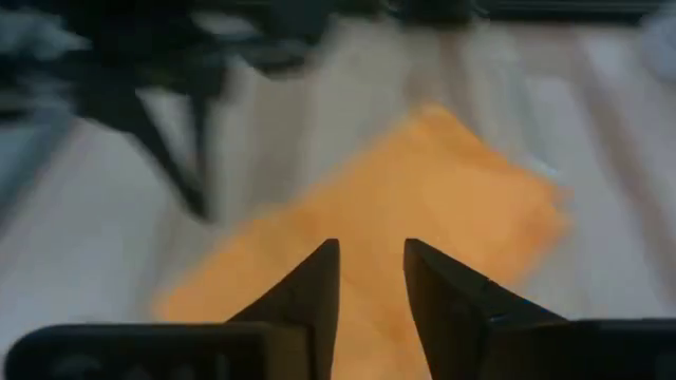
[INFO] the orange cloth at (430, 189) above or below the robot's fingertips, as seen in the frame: above
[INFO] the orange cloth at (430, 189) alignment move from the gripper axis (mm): 63 right; 40 down
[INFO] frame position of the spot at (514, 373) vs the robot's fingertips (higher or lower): lower
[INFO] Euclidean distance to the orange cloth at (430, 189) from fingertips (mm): 182
